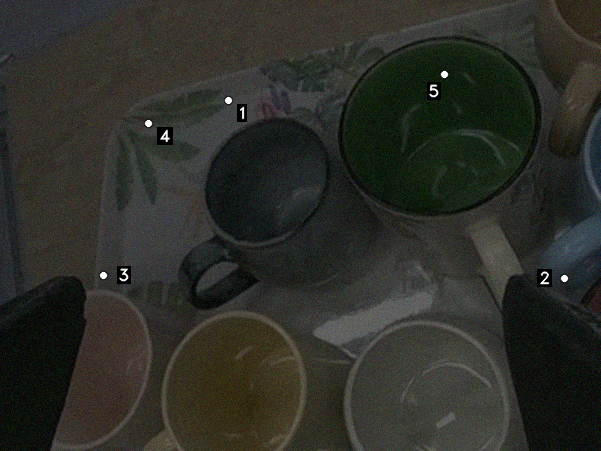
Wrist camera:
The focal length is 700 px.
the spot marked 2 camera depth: 0.345m
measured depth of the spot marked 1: 0.544m
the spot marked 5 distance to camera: 0.380m
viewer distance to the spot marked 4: 0.565m
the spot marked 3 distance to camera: 0.524m
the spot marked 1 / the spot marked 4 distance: 0.071m
